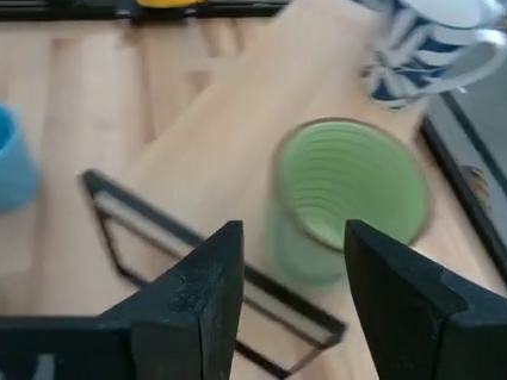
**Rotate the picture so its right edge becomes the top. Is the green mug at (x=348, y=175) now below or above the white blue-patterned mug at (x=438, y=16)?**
below

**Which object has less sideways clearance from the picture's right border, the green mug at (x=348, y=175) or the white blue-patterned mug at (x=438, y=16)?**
the white blue-patterned mug

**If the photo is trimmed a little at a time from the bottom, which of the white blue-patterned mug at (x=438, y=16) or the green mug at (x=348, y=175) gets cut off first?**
the green mug

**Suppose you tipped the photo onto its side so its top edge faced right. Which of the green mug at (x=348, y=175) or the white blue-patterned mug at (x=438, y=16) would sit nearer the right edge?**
the white blue-patterned mug

